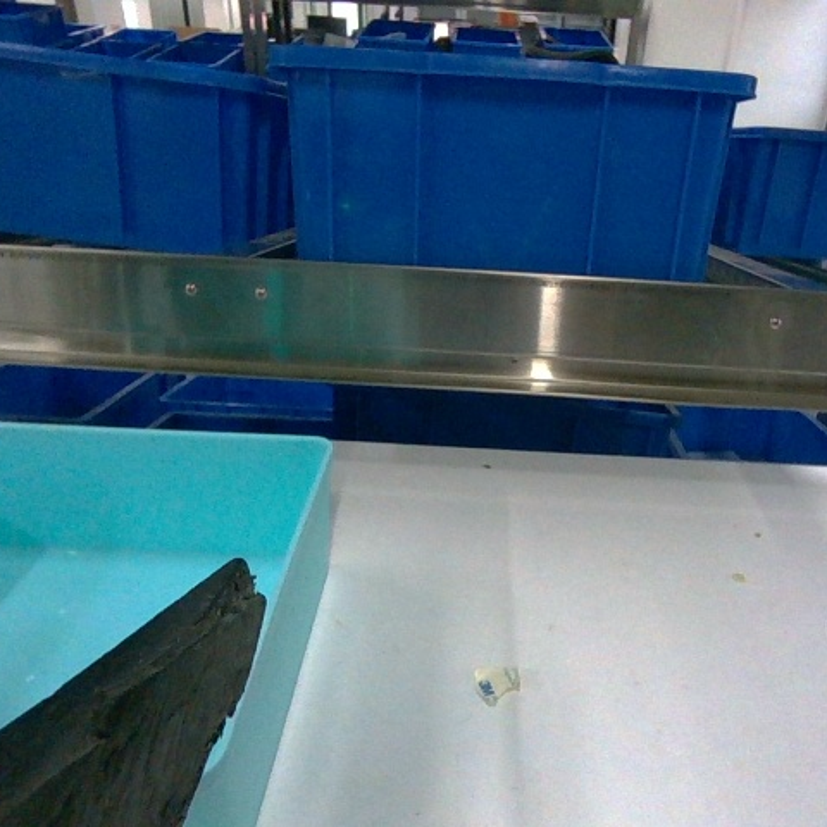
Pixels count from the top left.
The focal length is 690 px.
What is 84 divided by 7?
12
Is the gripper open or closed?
Can't tell from this view
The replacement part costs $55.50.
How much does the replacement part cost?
$55.50
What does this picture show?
A white work surface with a light turquoise bin and a dark, rough-edged object at the lower left, in front of metal shelving holding blue plastic bins.
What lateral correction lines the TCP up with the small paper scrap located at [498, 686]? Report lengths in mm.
left 5
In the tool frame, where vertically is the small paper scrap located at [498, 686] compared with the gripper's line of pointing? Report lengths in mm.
down 265
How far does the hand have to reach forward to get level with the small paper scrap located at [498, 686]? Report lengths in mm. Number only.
197
